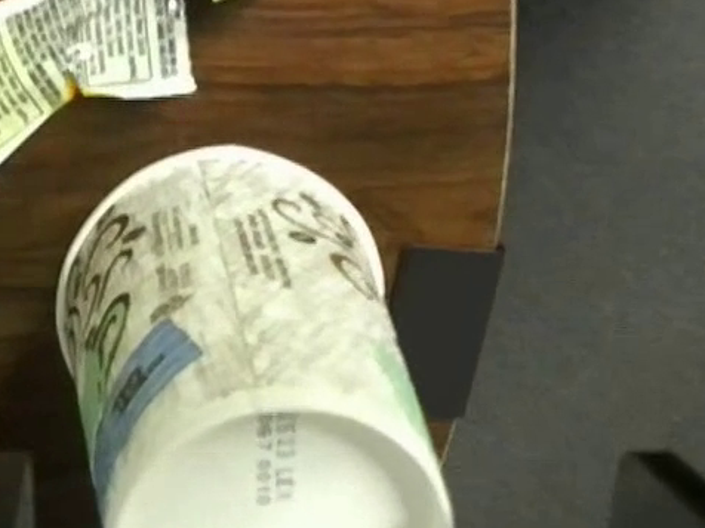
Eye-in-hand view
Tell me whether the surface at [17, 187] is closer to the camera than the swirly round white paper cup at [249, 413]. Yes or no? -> no
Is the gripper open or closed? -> Open
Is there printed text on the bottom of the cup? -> Yes, there is printing on the bottom of the cup.
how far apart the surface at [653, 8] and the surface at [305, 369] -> approximately 912 mm
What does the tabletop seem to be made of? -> Wood or wood-look laminate
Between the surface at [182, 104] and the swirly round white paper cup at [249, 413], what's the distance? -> approximately 123 mm
